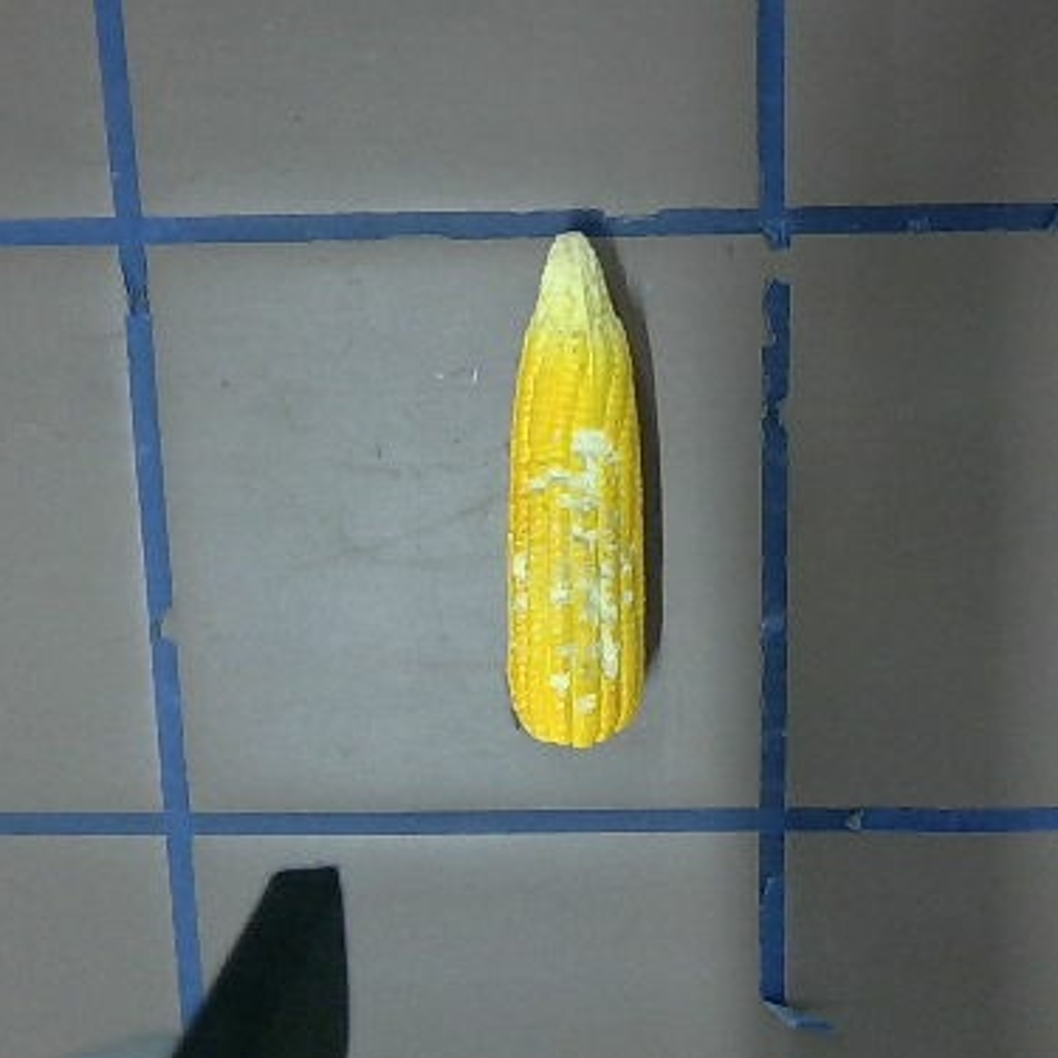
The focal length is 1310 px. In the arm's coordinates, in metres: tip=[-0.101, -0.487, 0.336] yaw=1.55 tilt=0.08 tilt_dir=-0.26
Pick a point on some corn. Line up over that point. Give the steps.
Corn: pixel (576, 450)
Spot straight below the gripper: (680, 414)
Offset right in the picture: about -0.037 m
Offset up in the picture: about -0.005 m
Picture right, in the arm's axes = (cos(yaw), sin(yaw)) = (cos(1.55), sin(1.55)) = (0.021, 1.000)
Picture up, in the arm's axes = (-sin(yaw), cos(yaw)) = (-1.000, 0.021)
Move = offset right * picture right + offset up * picture up = -0.037 * (0.021, 1.000) + (-0.005) * (-1.000, 0.021) = (0.004, -0.037) m
Target = tip + move = (-0.101, -0.487) + (0.004, -0.037) = (-0.097, -0.524) m
Length of the move = sqrt(0.004^2 + (-0.037)^2) = 0.037 m
Already lined up (within 0.02 m)? 0.037 >= 0.02, so no
